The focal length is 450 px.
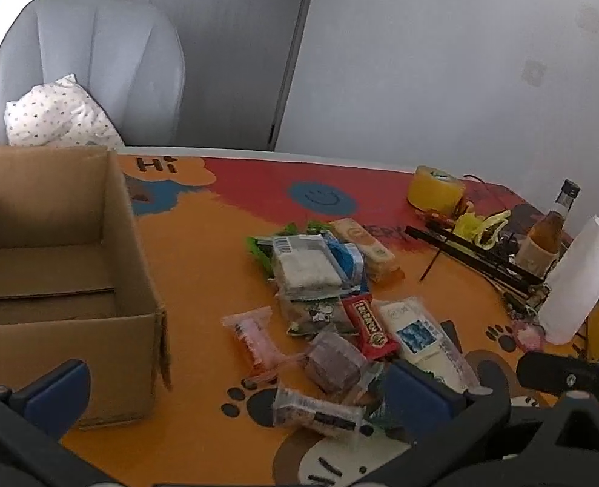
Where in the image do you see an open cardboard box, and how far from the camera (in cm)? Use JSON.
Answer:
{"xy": [13, 365], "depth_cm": 18.3}

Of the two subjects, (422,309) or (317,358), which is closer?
(317,358)

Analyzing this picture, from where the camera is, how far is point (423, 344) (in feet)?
1.200

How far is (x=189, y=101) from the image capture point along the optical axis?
2.011m

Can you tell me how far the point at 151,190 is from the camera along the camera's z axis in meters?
0.510

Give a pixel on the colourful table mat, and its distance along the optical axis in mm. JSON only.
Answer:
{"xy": [195, 444], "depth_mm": 263}

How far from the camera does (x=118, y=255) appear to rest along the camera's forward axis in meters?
0.310

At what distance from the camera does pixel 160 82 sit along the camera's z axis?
1005 mm

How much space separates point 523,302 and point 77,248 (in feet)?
1.671

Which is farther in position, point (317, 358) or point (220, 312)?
point (220, 312)

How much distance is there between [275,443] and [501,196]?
752mm

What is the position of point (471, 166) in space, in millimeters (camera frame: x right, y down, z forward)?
(455, -201, 1115)

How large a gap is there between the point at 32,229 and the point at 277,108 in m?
1.961

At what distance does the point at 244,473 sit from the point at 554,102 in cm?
97.0

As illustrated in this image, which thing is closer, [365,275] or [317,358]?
[317,358]

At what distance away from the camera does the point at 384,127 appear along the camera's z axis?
4.809 ft

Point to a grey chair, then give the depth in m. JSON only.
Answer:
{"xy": [89, 68], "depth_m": 0.985}

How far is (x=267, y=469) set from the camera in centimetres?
26.2

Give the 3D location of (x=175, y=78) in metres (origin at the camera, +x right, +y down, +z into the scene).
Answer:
(-0.286, -0.396, 0.997)

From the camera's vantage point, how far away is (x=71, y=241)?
0.372 meters
